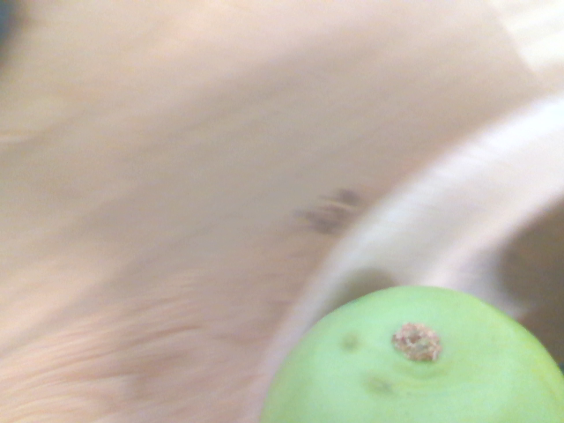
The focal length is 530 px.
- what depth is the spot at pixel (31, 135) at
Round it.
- ~0.29 meters
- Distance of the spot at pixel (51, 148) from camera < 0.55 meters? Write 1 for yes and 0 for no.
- 1
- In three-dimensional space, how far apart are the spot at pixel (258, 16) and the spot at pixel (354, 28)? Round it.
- ~0.05 meters
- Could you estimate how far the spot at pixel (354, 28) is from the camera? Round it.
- ~0.26 meters
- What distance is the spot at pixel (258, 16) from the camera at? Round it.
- ~0.27 meters
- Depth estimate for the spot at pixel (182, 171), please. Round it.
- ~0.27 meters
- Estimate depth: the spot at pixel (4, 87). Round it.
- ~0.29 meters
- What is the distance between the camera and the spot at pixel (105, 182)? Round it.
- ~0.28 meters
